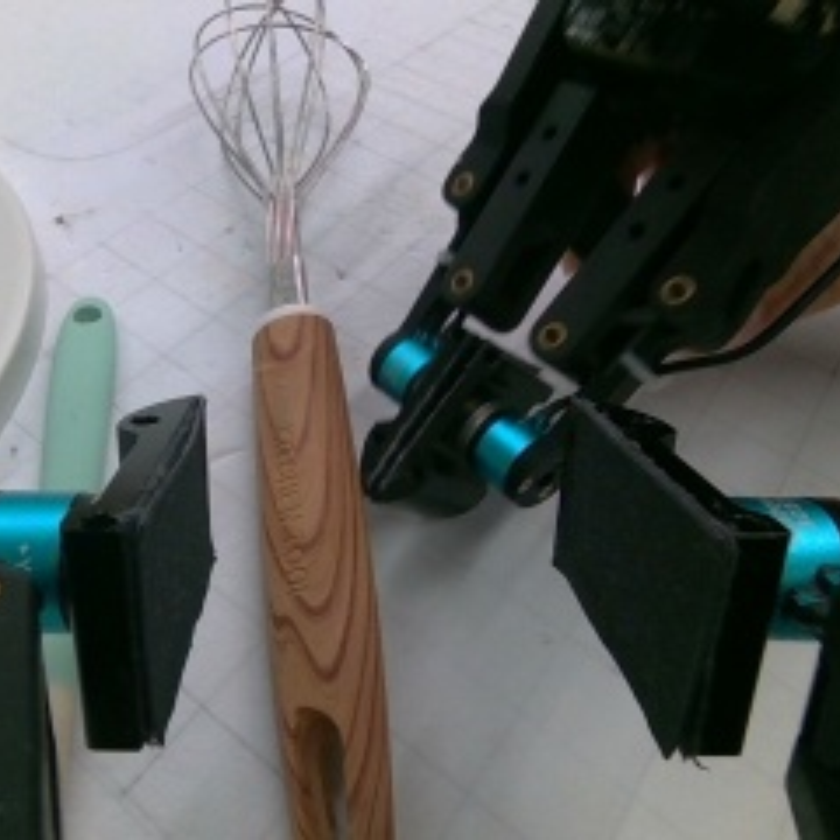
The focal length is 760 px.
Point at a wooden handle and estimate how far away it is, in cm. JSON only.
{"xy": [320, 568], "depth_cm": 14.2}
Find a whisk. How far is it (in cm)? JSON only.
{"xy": [271, 71], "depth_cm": 29.9}
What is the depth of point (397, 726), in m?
0.145
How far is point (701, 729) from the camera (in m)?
0.071
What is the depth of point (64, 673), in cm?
13.6
